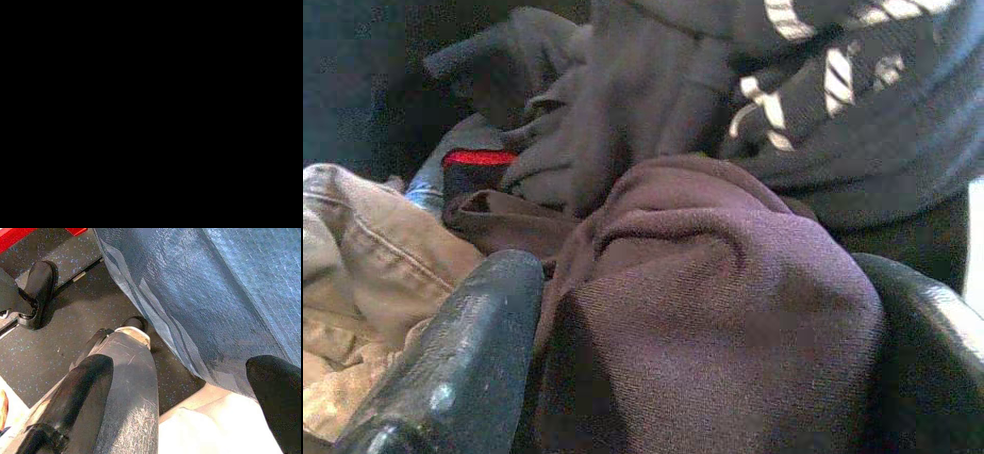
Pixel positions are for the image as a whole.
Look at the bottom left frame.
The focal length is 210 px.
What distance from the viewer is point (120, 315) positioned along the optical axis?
0.604 meters

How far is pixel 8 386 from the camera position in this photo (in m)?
0.626

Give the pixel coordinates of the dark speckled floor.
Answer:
(54, 335)

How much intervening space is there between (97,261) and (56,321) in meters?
0.210

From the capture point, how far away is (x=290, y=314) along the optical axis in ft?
0.335

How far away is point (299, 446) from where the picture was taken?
68 mm

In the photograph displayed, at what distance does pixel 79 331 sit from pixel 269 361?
579 mm

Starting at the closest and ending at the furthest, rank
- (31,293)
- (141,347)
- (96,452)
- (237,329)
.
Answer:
(96,452)
(237,329)
(141,347)
(31,293)

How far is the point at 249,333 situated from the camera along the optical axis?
0.135 m

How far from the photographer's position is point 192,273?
0.466ft

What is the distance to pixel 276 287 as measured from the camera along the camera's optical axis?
9.8cm

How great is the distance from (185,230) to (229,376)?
0.476 ft

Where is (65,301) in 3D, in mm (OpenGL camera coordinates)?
(-242, 113, -589)

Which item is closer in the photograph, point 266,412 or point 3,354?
point 266,412

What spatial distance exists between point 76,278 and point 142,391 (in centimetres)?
52.9

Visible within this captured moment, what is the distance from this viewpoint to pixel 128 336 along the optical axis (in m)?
0.225

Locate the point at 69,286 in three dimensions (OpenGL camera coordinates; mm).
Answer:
(-228, 155, -582)

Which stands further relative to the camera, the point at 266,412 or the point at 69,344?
the point at 69,344
